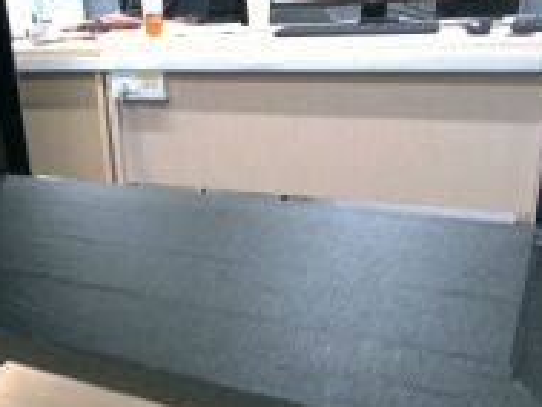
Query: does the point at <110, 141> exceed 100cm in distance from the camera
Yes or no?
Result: yes
